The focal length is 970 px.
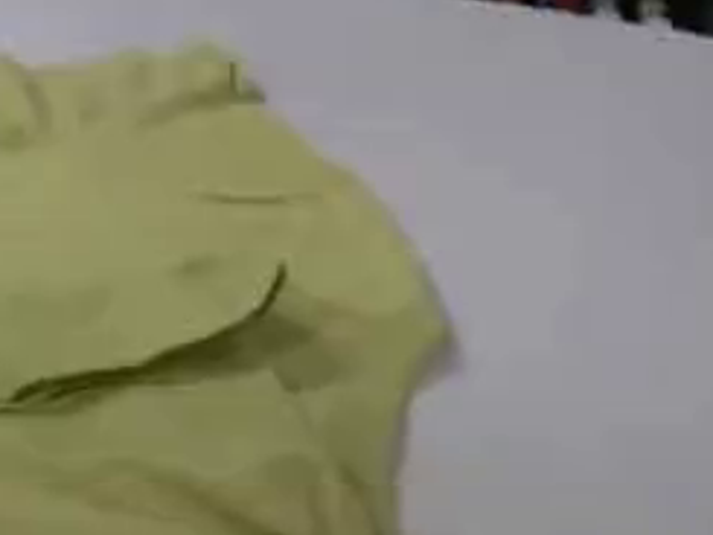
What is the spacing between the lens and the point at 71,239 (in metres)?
0.376

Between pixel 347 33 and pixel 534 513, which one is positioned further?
pixel 347 33

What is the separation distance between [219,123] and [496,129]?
14.6cm

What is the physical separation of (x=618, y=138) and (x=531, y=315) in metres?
0.186

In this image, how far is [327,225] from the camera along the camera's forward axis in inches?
16.01

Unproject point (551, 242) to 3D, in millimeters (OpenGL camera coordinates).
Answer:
(85, 10, -427)

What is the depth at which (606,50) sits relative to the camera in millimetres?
636

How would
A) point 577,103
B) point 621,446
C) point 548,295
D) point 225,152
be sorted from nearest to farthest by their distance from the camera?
point 621,446 < point 548,295 < point 225,152 < point 577,103

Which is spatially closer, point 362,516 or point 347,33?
point 362,516

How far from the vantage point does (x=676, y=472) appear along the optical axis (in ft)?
1.031

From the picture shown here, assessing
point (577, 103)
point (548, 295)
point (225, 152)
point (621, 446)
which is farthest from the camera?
point (577, 103)

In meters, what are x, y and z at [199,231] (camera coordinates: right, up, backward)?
(-0.064, 0.014, -0.396)

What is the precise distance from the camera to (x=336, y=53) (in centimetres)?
57.3

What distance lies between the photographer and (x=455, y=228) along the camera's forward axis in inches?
16.87

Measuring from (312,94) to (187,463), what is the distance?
0.940 feet

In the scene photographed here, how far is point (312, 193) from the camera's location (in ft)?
1.402

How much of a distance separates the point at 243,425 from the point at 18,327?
0.284 ft

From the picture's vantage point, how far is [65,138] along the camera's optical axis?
0.445 meters

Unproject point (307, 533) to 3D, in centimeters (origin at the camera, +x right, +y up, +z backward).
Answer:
(-1.4, -7.5, -26.5)

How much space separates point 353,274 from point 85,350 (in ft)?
0.365

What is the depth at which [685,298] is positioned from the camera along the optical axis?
0.405 meters

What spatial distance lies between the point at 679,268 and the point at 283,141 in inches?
7.41

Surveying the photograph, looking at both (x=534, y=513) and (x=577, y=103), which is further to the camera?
(x=577, y=103)
